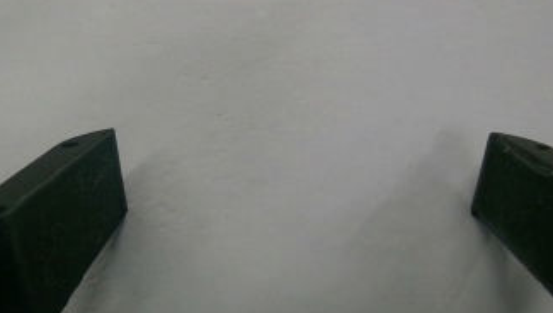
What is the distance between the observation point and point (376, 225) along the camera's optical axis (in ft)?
0.32

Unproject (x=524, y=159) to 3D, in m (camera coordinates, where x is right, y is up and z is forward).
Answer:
(0.048, -0.001, 0.071)

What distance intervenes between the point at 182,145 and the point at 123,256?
3.3cm

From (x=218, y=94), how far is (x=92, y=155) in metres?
0.05

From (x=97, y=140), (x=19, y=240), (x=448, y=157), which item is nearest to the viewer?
(x=19, y=240)

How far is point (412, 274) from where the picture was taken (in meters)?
0.09

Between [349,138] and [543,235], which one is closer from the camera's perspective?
[543,235]

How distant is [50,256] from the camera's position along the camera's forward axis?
0.207 feet

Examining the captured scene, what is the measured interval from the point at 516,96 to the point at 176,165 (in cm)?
10.7

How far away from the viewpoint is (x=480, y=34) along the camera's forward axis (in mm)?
125

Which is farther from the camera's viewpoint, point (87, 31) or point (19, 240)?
point (87, 31)

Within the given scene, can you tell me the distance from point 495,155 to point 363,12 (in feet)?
0.23

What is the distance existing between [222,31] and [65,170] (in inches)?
2.89

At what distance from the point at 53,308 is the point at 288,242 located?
53 millimetres

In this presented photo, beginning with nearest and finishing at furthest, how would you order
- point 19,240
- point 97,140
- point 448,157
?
point 19,240
point 97,140
point 448,157

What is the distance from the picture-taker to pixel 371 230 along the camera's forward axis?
97 mm

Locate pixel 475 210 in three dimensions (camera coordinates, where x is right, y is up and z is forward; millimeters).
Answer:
(53, -14, 98)

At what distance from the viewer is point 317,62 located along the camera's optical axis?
0.389 ft

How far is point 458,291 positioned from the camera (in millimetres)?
92

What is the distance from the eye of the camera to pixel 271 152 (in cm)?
10.6

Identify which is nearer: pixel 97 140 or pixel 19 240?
pixel 19 240

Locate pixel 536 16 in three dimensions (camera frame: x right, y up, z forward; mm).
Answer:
(92, 50, 129)

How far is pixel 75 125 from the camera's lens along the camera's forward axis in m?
0.11
